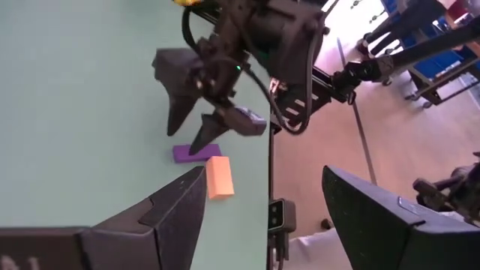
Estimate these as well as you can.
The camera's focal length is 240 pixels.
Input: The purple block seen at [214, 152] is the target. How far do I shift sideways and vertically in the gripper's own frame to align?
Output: left: 5.7 centimeters and down: 10.4 centimeters
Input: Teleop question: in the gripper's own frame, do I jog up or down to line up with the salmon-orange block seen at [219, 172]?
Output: down
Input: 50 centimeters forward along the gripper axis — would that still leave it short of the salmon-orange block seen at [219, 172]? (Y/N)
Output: N
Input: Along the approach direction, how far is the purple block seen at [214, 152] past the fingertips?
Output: 26.9 centimeters
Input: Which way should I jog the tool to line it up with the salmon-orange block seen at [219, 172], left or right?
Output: left
